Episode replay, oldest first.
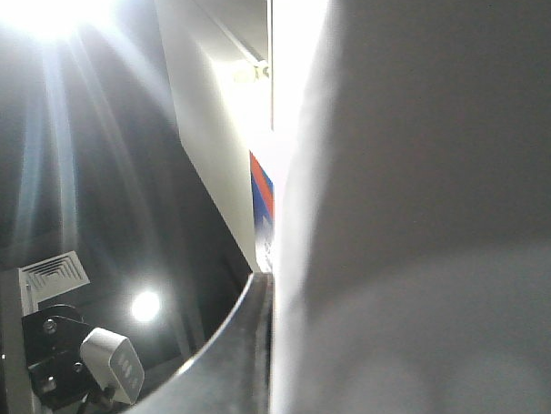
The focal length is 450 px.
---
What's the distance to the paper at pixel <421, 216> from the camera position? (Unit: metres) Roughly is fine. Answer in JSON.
{"value_m": 0.07}
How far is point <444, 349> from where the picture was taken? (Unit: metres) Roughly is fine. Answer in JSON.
{"value_m": 0.06}
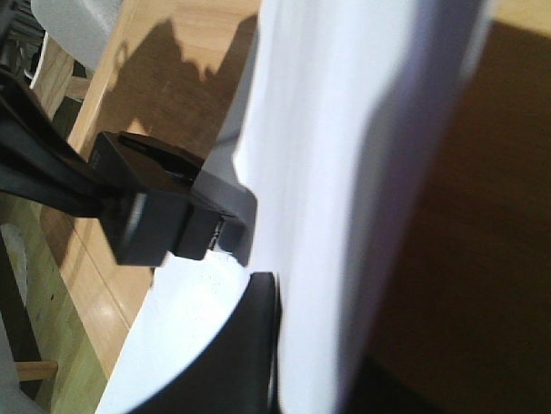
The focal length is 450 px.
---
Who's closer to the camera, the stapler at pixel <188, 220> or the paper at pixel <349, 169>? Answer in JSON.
{"value": "paper"}
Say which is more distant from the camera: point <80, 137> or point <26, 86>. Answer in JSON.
{"value": "point <80, 137>"}
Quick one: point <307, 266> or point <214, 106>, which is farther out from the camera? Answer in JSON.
{"value": "point <214, 106>"}
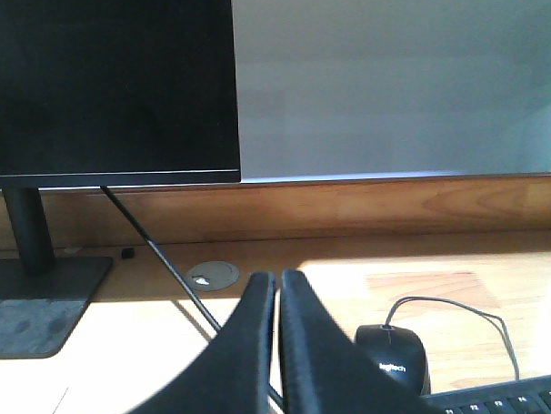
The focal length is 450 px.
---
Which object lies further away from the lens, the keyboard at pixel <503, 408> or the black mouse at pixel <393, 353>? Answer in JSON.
{"value": "black mouse"}
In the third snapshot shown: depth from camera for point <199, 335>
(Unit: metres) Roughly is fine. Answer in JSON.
{"value_m": 0.48}
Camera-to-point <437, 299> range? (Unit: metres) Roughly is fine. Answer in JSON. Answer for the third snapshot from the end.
{"value_m": 0.06}
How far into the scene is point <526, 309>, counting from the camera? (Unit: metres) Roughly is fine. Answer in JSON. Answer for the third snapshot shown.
{"value_m": 0.51}
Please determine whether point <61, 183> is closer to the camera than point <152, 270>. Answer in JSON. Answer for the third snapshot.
{"value": true}
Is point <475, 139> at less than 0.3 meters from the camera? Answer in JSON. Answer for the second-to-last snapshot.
{"value": true}
